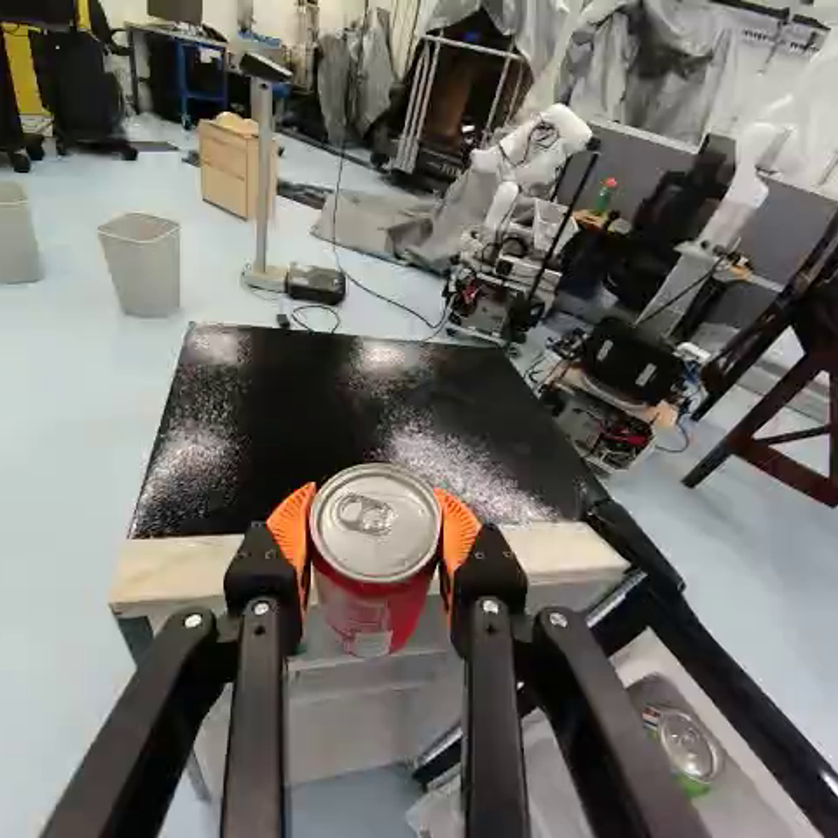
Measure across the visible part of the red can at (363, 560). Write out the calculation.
Actual span ≈ 4.3 cm
Opposite edges: (315, 560), (433, 560)
Span in the image = 433 - 315 = 118 px
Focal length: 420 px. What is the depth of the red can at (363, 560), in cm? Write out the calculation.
Depth = focal length × actual span / span in the image = 420 × 4.3 / 118 = 15.3 cm
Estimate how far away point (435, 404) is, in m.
0.520
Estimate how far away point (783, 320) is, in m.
1.834
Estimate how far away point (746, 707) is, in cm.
32.0
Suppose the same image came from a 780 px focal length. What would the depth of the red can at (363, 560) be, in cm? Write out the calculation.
Depth = focal length × actual span / span in the image = 780 × 4.3 / 118 = 28.4 cm
